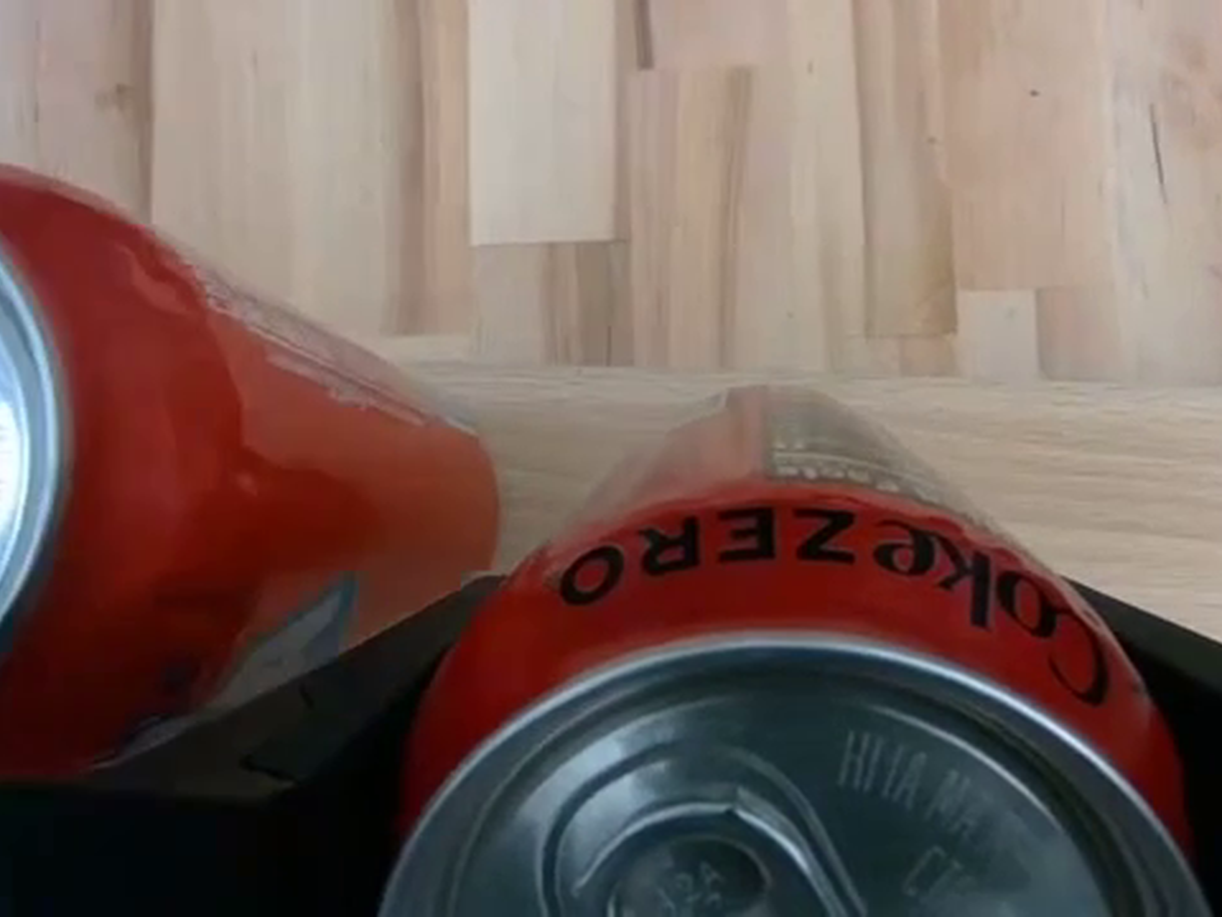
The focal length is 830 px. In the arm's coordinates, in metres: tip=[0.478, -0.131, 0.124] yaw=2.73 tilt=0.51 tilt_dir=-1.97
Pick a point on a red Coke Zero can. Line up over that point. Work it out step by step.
Red Coke Zero can: at (798, 666)
Where the gripper would land: (777, 604)
Error right in the image ≈ -0.003 m
Error up in the image ≈ -0.003 m
Image right, in the arm's axes = (cos(yaw), sin(yaw)) = (cos(2.73), sin(2.73)) = (-0.916, 0.400)
Image up, in the arm's axes = (-sin(yaw), cos(yaw)) = (-0.400, -0.916)
Move = error right · image right + error up · image up = -0.003 · (-0.916, 0.400) + (-0.003) · (-0.400, -0.916) = (0.004, 0.002) m
New position = tip + move = (0.478, -0.131) + (0.004, 0.002) = (0.482, -0.129) m
Distance to move = √(0.004² + 0.002²) = 0.004 m
Lined up already (within 0.02 m)? 0.004 < 0.02, so yes
